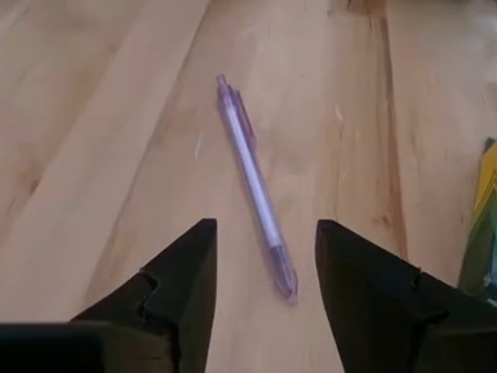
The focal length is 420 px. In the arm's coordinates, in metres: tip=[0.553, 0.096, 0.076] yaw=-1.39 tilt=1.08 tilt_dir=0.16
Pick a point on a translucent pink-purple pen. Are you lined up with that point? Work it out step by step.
Translucent pink-purple pen: at (233, 111)
Going straight down, the gripper lands at: (249, 341)
Gap right in the picture ~ -0.008 m
Gap up in the picture ~ 0.129 m
Picture right, in the arm's axes = (cos(yaw), sin(yaw)) = (cos(-1.39), sin(-1.39)) = (0.180, -0.984)
Picture up, in the arm's axes = (-sin(yaw), cos(yaw)) = (0.984, 0.180)
Move = gap right * picture right + gap up * picture up = -0.008 * (0.180, -0.984) + 0.129 * (0.984, 0.180) = (0.125, 0.031) m
New position = tip + move = (0.553, 0.096) + (0.125, 0.031) = (0.678, 0.127) m
Length of the move = sqrt(0.125**2 + 0.031**2) = 0.129 m
Lined up (within 0.02 m)? 0.129 >= 0.02, so no
